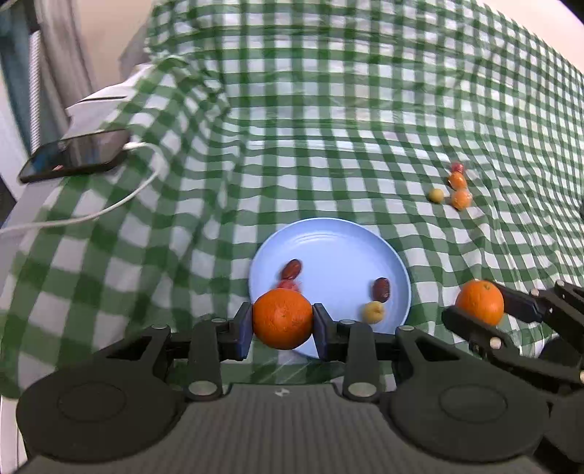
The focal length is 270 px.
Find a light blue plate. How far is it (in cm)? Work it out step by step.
Pixel: (343, 257)
Opposite edges: (257, 251), (410, 288)
Span in the image = sqrt((410 - 257)**2 + (288 - 251)**2) = 157 px
True span ~ 20.0 cm
Depth = focal length * true span / span in the image = 270 * 20.0 / 157 = 34.4 cm
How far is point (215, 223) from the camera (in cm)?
37.7
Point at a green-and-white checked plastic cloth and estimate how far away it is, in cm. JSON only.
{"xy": [283, 112], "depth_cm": 57.3}
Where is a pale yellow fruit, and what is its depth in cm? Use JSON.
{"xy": [374, 311], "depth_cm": 29.7}
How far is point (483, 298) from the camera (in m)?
0.14
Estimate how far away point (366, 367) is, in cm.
6.9
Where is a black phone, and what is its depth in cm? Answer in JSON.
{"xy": [90, 154], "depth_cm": 24.1}
